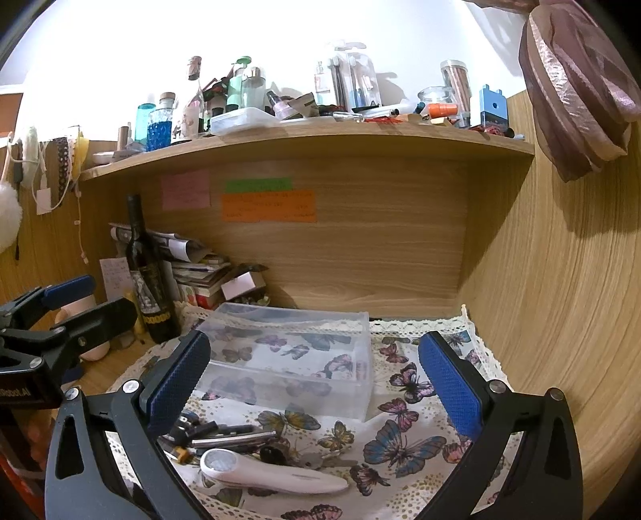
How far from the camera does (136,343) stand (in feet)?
1.316

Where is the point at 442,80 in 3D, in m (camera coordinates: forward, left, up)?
(0.361, -0.273, 0.393)

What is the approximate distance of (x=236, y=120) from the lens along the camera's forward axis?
22.4cm

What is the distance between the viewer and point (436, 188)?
42.6 centimetres

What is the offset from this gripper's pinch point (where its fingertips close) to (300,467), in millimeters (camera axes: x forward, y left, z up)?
(72, 16, -181)

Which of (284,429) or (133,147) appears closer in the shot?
(284,429)

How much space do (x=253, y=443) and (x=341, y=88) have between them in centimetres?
55.5

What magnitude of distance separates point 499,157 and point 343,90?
0.287 metres

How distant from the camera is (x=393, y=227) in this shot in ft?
1.535

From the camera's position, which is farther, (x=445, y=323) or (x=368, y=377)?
(x=445, y=323)

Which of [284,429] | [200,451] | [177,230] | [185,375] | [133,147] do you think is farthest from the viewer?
[177,230]

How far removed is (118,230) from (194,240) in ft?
0.609

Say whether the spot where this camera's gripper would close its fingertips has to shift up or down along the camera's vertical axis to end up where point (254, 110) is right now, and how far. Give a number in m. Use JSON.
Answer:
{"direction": "up", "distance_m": 0.201}

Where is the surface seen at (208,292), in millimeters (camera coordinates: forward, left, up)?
(451, 208, -52)

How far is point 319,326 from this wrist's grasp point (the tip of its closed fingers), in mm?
347

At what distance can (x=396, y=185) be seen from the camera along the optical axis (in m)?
0.440

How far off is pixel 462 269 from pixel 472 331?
0.146m

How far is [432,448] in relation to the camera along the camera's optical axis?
0.203 metres

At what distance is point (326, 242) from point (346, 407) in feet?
1.058

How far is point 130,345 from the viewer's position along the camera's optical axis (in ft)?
1.294

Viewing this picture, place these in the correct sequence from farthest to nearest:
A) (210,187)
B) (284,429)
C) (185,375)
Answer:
(210,187) > (284,429) > (185,375)

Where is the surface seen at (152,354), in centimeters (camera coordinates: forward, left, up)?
(36.7, 30.2, -16.6)

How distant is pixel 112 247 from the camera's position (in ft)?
1.398

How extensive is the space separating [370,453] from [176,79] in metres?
0.841

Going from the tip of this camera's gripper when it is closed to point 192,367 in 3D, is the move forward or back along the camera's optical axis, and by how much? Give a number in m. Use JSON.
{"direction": "back", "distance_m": 0.043}

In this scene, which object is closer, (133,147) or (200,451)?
(200,451)

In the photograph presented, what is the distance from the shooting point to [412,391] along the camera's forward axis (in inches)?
11.96
